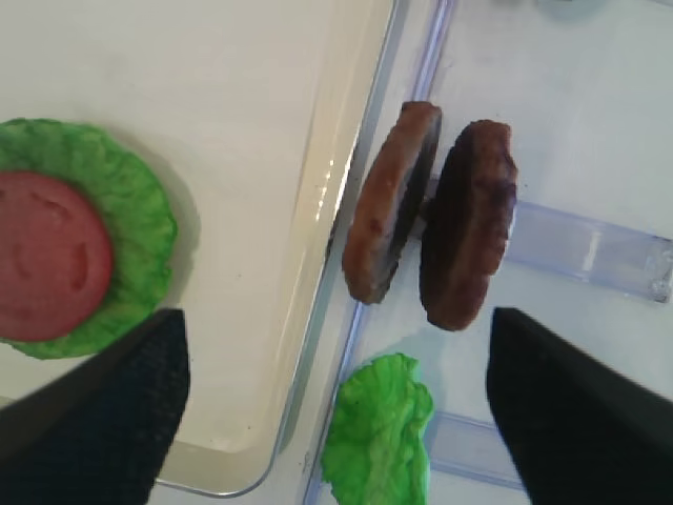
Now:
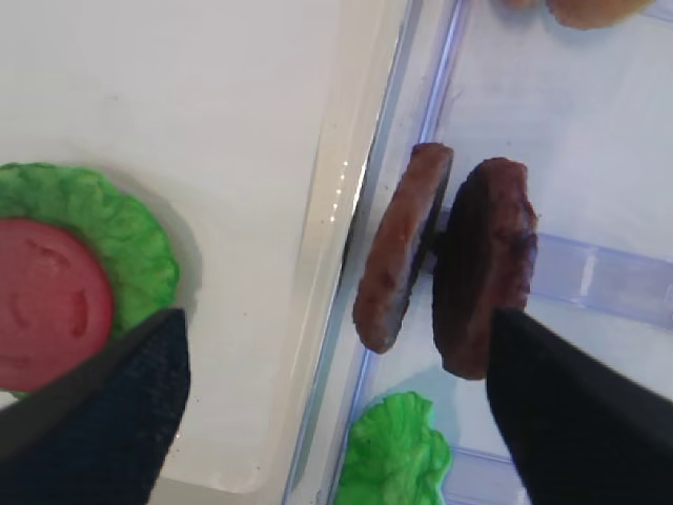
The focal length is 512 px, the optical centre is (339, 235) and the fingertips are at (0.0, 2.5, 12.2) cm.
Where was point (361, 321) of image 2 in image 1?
[349, 268]
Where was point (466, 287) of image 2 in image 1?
[450, 240]
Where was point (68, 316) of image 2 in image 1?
[69, 268]
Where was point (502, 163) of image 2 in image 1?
[486, 123]
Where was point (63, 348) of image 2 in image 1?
[63, 301]
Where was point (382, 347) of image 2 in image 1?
[369, 295]
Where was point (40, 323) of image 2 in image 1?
[41, 275]
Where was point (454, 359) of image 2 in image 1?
[437, 309]
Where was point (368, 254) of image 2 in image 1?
[357, 203]
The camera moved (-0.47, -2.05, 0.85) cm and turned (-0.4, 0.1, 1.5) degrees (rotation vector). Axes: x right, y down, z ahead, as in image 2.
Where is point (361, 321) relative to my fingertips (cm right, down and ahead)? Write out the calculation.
Match in image 1: (349, 268)
Lens distortion: small
Corrected for the turn = (349, 268) rotated by (0.4, -0.1, -1.5) degrees = (349, 264)
Parallax in y = 264 - 321 = -57 px
Pixels from centre = 264 - 235 = 29 px
Depth = (focal length * move down - pixels from centre * move ahead) / parallax = (512 * (-2.05) - 29 * 0.85) / (-57) = (-1049.6 - 24.65) / (-57) = -1074.25 / (-57) = 18.8 cm
Right of the camera = (x - centre x) * depth / focal length = (361 - 339) * 18.8 / 512 = 0.8 cm
Down from the camera = (y - centre y) * depth / focal length = (321 - 235) * 18.8 / 512 = 3.2 cm
Offset = (right, down, depth) - fingertips = (0.8, 3.2, 18.8) - (0.0, 2.5, 12.2) = (0.8, 0.7, 6.6) cm
Between the fingers? no
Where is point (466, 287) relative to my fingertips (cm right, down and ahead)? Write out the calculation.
Match in image 1: (450, 240)
Lens distortion: small
Corrected for the turn = (450, 240) rotated by (0.4, -0.1, -1.5) degrees = (449, 234)
Parallax in y = 234 - 287 = -53 px
Pixels from centre = 234 - 235 = -1 px
Depth = (focal length * move down - pixels from centre * move ahead) / parallax = (512 * (-2.05) - (-1) * 0.85) / (-53) = (-1049.6 - (-0.85)) / (-53) = -1048.75 / (-53) = 19.8 cm
Right of the camera = (x - centre x) * depth / focal length = (466 - 339) * 19.8 / 512 = 4.9 cm
Down from the camera = (y - centre y) * depth / focal length = (287 - 235) * 19.8 / 512 = 2.0 cm
Offset = (right, down, depth) - fingertips = (4.9, 2.0, 19.8) - (0.0, 2.5, 12.2) = (4.9, -0.5, 7.6) cm
Between the fingers? no
